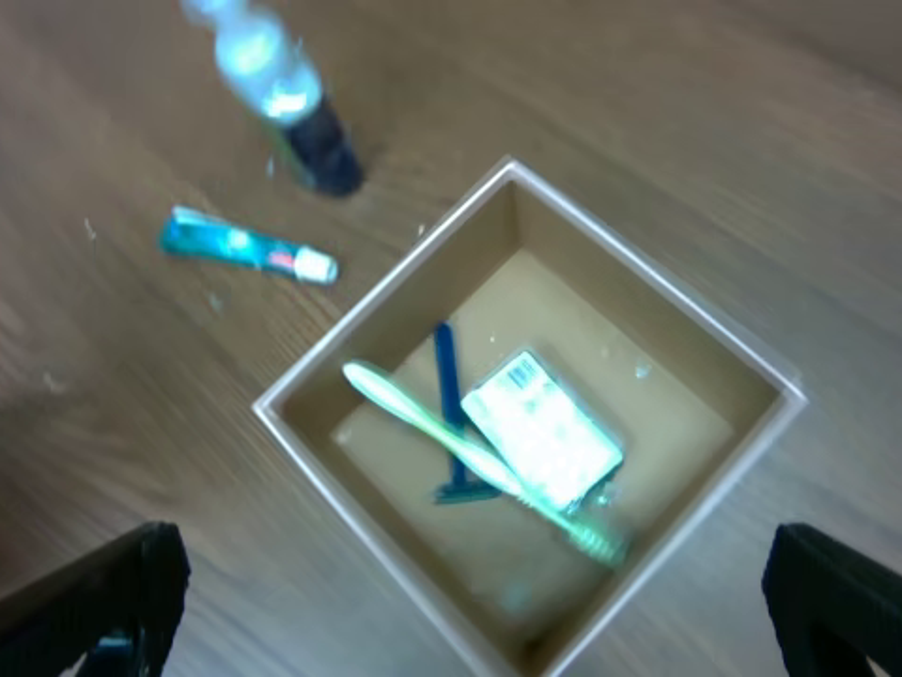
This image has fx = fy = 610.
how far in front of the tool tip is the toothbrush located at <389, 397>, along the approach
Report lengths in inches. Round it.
9 inches in the pointing direction.
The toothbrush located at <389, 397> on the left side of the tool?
Yes.
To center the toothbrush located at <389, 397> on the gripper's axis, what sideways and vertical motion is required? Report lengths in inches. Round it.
Go 2 inches to the left and 4 inches down.
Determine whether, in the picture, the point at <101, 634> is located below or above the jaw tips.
In the picture, the point at <101, 634> is below the jaw tips.
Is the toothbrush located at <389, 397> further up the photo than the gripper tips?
Yes.
